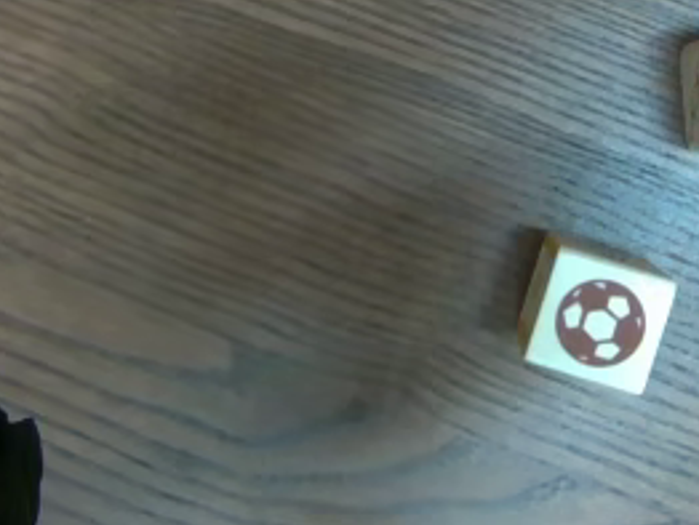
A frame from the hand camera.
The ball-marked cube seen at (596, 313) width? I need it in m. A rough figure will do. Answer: 0.03
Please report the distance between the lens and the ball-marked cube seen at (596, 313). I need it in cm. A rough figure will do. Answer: 21
